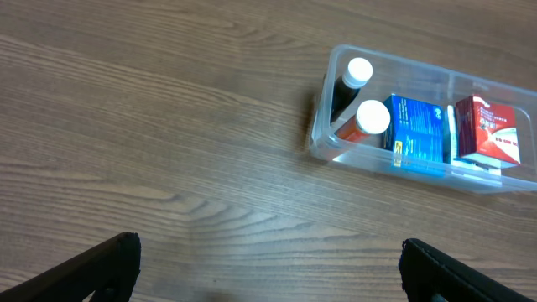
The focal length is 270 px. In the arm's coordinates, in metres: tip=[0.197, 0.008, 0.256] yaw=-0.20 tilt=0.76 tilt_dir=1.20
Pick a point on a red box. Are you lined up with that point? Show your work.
Red box: pixel (485, 118)
Spot straight below the gripper: (235, 237)
Error right in the image ≈ 0.325 m
Error up in the image ≈ 0.154 m
Image right, in the arm's axes = (cos(yaw), sin(yaw)) = (cos(-0.20), sin(-0.20)) = (0.980, -0.199)
Image up, in the arm's axes = (-sin(yaw), cos(yaw)) = (0.199, 0.980)
Move = error right * image right + error up * image up = 0.325 * (0.980, -0.199) + 0.154 * (0.199, 0.980) = (0.349, 0.086) m
Goal = tip + move = (0.197, 0.008) + (0.349, 0.086) = (0.546, 0.094) m
Distance to move = sqrt(0.349^2 + 0.086^2) = 0.359 m
Lined up (within 0.02 m)? 0.359 >= 0.02, so no
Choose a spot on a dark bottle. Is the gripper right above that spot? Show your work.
Dark bottle: pixel (355, 78)
Spot straight below the gripper: (235, 237)
Error right in the image ≈ 0.121 m
Error up in the image ≈ 0.172 m
Image right, in the arm's axes = (cos(yaw), sin(yaw)) = (cos(-0.20), sin(-0.20)) = (0.980, -0.199)
Image up, in the arm's axes = (-sin(yaw), cos(yaw)) = (0.199, 0.980)
Move = error right * image right + error up * image up = 0.121 * (0.980, -0.199) + 0.172 * (0.199, 0.980) = (0.153, 0.144) m
Goal = tip + move = (0.197, 0.008) + (0.153, 0.144) = (0.350, 0.152) m
Distance to move = sqrt(0.153^2 + 0.144^2) = 0.210 m
Lined up (within 0.02 m)? 0.210 >= 0.02, so no
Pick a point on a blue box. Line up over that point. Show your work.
Blue box: pixel (413, 137)
Spot straight below the gripper: (235, 237)
Error right in the image ≈ 0.242 m
Error up in the image ≈ 0.136 m
Image right, in the arm's axes = (cos(yaw), sin(yaw)) = (cos(-0.20), sin(-0.20)) = (0.980, -0.199)
Image up, in the arm's axes = (-sin(yaw), cos(yaw)) = (0.199, 0.980)
Move = error right * image right + error up * image up = 0.242 * (0.980, -0.199) + 0.136 * (0.199, 0.980) = (0.264, 0.085) m
Goal = tip + move = (0.197, 0.008) + (0.264, 0.085) = (0.461, 0.093) m
Distance to move = sqrt(0.264^2 + 0.085^2) = 0.277 m
Lined up to begin with (within 0.02 m)? 0.277 >= 0.02, so no
